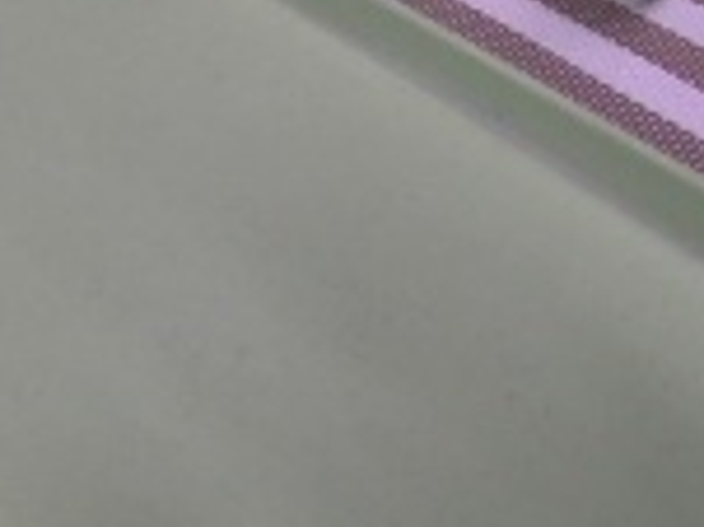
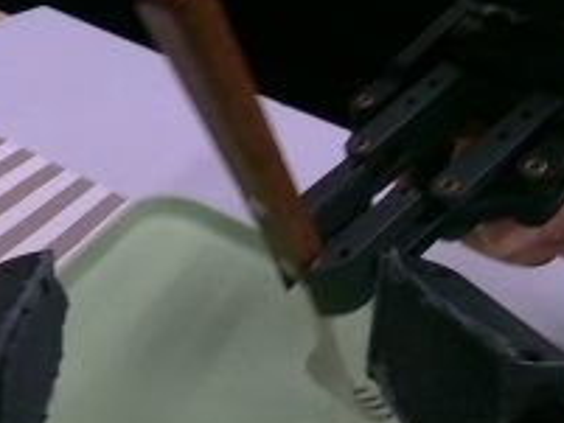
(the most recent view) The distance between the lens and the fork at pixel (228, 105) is 13.8 cm.
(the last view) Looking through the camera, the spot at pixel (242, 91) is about 13.9 cm away.
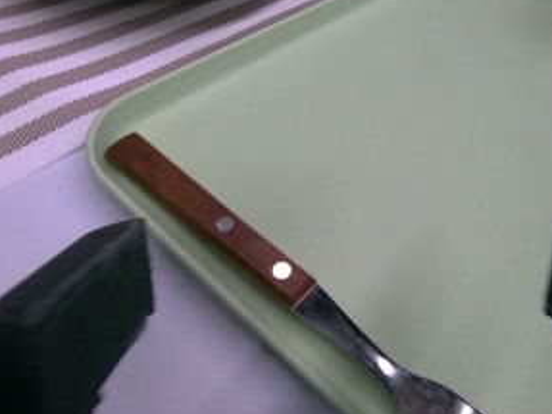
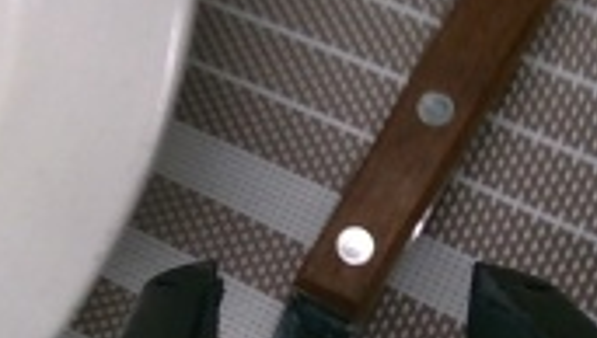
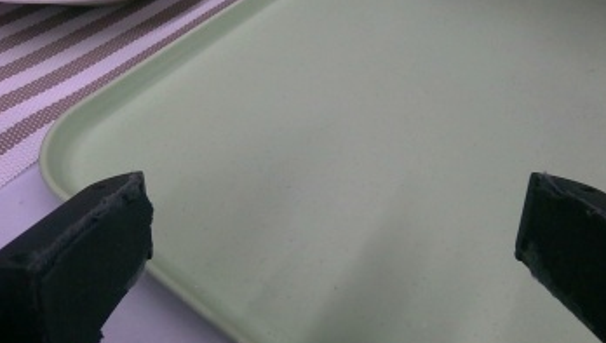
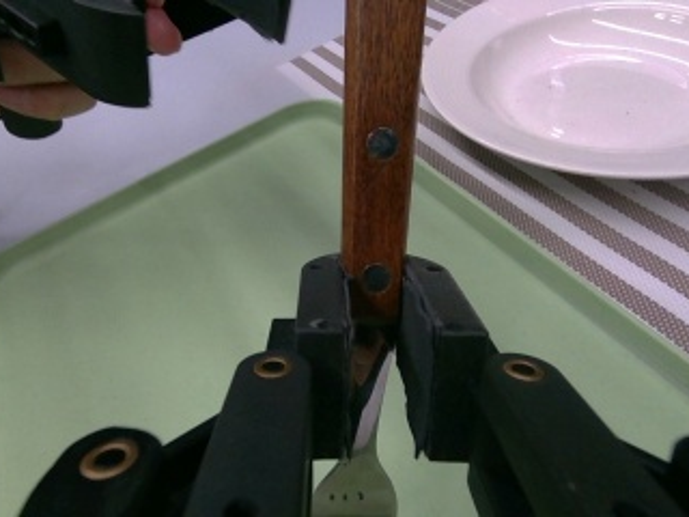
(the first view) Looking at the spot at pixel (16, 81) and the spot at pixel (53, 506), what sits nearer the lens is the spot at pixel (53, 506).
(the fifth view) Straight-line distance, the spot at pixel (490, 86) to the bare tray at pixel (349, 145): 10.4 cm.
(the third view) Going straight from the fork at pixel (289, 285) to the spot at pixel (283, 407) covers 3.9 cm.
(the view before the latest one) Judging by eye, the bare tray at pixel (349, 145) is 19.0 cm from the camera.
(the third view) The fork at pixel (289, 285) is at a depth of 14.6 cm.
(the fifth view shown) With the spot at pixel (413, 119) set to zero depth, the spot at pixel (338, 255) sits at -4.8 cm.
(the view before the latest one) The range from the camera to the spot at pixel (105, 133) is 17.9 cm.
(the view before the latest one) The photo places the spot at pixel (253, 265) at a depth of 15.0 cm.
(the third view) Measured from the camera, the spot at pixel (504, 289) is 16.0 cm away.
